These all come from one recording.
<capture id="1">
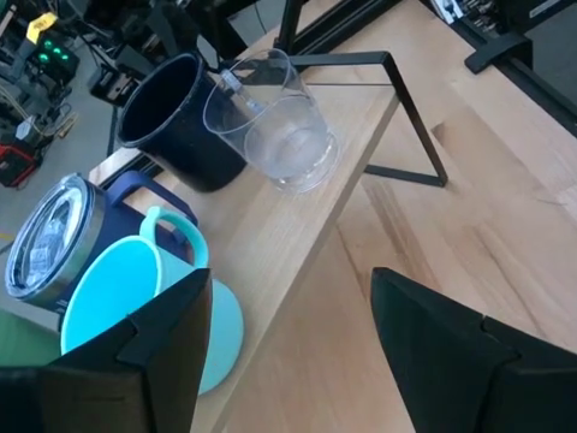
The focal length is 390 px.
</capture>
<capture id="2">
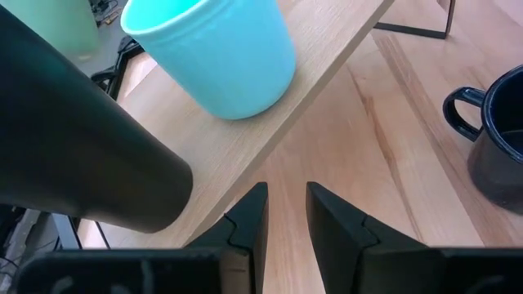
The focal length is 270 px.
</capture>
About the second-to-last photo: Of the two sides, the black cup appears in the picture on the left.
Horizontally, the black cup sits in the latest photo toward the right.
